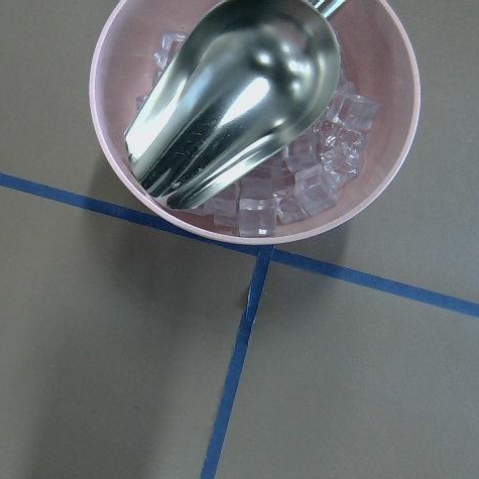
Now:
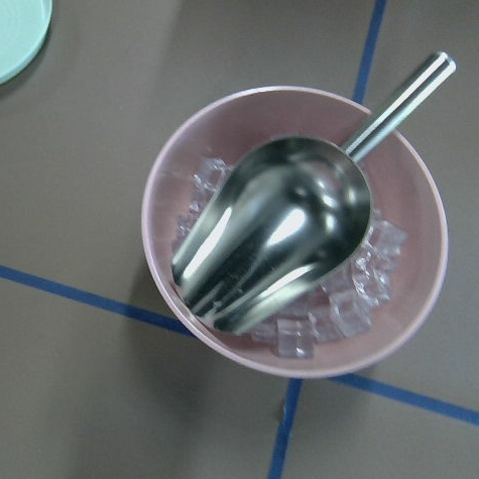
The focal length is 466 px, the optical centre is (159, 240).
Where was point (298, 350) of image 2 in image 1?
[261, 230]
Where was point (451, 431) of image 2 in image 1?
[419, 315]
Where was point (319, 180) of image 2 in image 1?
[284, 44]
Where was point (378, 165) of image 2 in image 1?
[351, 28]
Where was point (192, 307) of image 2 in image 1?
[147, 187]
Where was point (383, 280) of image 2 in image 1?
[353, 156]
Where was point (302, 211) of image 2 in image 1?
[263, 80]
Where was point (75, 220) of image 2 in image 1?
[29, 110]
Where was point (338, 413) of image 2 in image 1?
[304, 300]
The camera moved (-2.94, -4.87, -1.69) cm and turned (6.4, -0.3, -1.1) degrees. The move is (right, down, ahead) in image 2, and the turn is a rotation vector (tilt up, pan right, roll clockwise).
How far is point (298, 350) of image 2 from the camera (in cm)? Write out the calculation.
In image 1: (261, 230)
Lens distortion: small
Corrected for the turn = (261, 230) rotated by (-6.4, 0.3, 1.1) degrees = (264, 284)
Disparity in y = 284 - 350 = -66 px
Pixels from centre = 284 - 240 = 44 px
Depth = (focal length × move down - pixels from centre × move ahead) / disparity = (466 × (-4.87) - 44 × (-1.69)) / (-66) = (-2269.42 - (-74.36)) / (-66) = -2195.06 / (-66) = 33.3 cm
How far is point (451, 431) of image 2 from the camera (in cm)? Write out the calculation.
In image 1: (419, 315)
Lens distortion: small
Corrected for the turn = (419, 315) rotated by (-6.4, 0.3, 1.1) degrees = (427, 375)
Disparity in y = 375 - 431 = -56 px
Pixels from centre = 375 - 240 = 135 px
Depth = (focal length × move down - pixels from centre × move ahead) / disparity = (466 × (-4.87) - 135 × (-1.69)) / (-56) = (-2269.42 - (-228.15)) / (-56) = -2041.27 / (-56) = 36.5 cm
